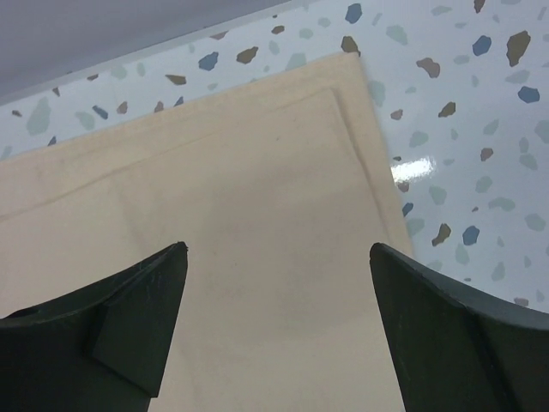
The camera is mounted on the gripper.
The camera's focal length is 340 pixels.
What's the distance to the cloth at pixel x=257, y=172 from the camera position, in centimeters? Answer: around 27.9 centimeters
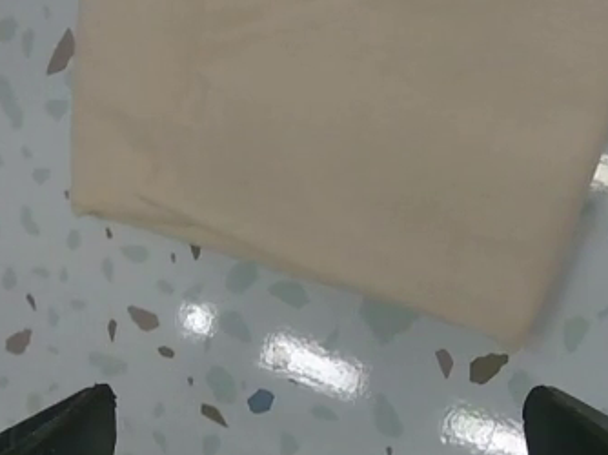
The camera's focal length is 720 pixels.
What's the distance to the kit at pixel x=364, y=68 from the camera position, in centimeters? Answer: around 31.5 centimeters
